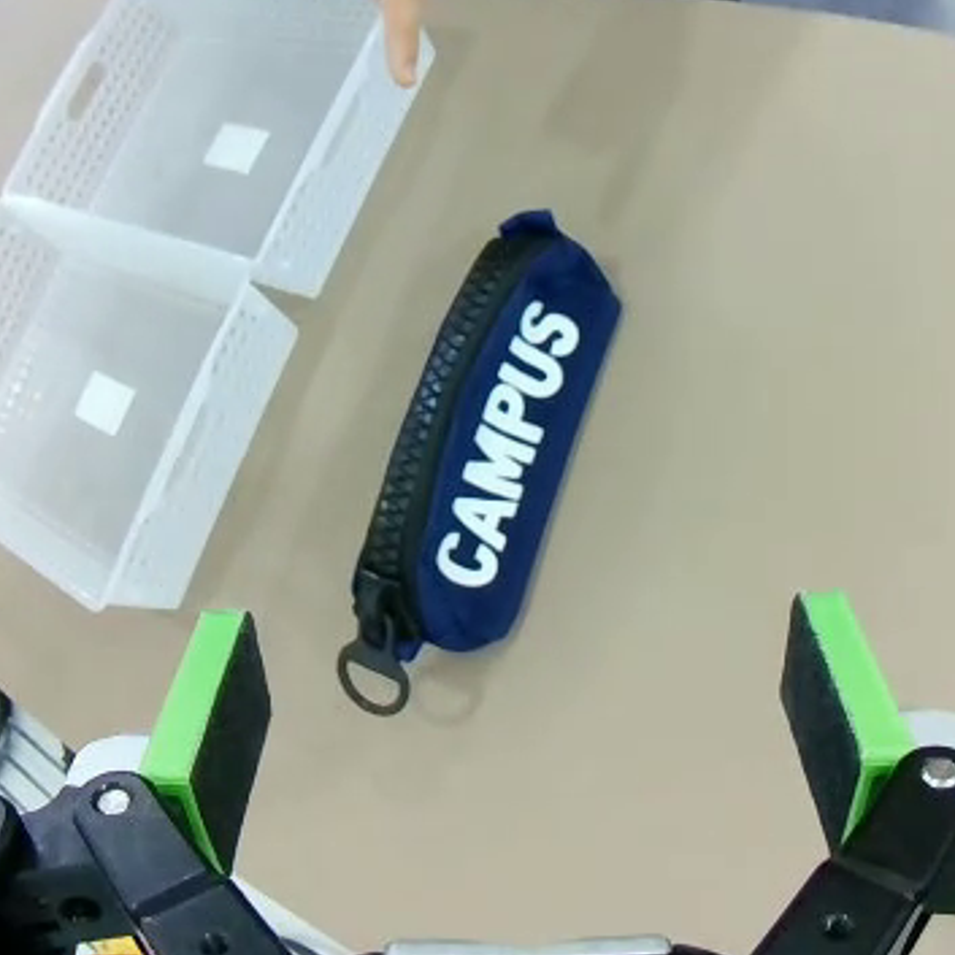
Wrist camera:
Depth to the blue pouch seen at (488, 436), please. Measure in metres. The depth of the blue pouch seen at (488, 436) is 0.489 m.
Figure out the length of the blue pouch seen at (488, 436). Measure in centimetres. The estimate for the length of the blue pouch seen at (488, 436) is 24.8 cm.
